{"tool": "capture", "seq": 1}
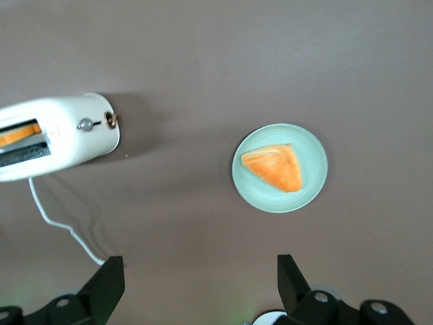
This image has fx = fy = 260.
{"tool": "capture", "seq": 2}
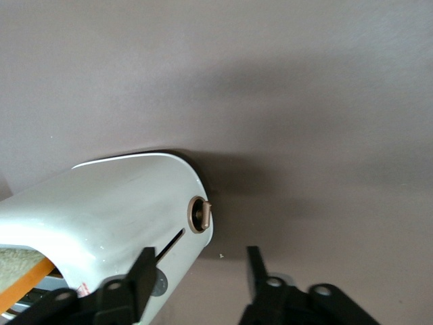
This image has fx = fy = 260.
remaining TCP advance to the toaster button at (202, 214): 0.13 metres
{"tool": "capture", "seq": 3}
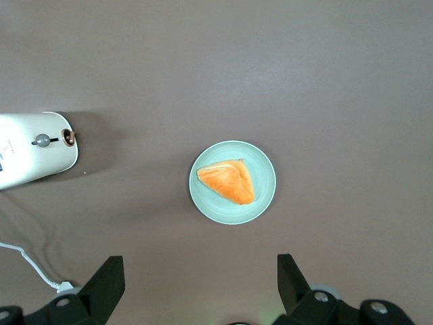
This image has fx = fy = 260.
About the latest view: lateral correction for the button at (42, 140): left
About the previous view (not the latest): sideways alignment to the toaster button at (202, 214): left 0.01 metres
